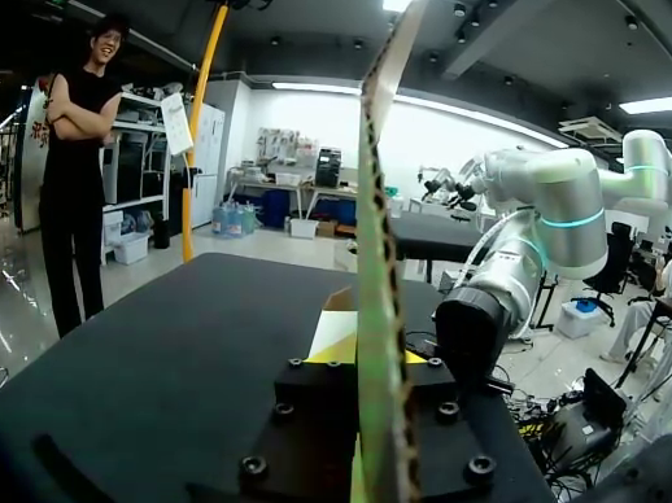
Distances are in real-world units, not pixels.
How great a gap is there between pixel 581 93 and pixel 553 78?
0.717 meters

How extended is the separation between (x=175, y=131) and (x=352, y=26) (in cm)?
371.8

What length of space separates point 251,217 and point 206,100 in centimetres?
244.6

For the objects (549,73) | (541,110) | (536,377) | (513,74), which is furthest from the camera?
(541,110)

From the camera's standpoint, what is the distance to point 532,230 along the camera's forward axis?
33.9 cm

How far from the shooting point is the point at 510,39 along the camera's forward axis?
2.271 metres

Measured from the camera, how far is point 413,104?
170.61 inches

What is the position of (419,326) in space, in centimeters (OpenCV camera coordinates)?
(15.9, 14.7, 50.0)

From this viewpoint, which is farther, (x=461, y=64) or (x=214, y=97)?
(x=214, y=97)

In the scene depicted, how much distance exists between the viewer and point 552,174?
256 mm

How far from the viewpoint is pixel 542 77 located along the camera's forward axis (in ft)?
9.289

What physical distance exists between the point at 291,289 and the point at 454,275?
6.194 feet

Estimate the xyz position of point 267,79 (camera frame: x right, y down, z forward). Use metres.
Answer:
(-1.316, -3.052, 4.136)

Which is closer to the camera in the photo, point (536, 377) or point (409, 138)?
point (536, 377)

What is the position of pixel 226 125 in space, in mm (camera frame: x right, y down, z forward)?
(-1920, -2100, 4047)

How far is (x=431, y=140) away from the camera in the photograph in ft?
14.580

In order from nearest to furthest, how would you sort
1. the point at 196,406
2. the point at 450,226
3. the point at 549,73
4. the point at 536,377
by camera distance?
the point at 196,406 < the point at 536,377 < the point at 450,226 < the point at 549,73

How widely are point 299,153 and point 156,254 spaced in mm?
3014

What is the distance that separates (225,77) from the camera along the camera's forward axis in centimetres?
387.4

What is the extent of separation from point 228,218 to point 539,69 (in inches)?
206.56

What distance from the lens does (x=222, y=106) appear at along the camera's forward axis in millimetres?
3997

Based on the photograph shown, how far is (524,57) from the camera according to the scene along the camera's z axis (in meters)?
2.548

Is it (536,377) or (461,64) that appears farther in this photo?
(461,64)
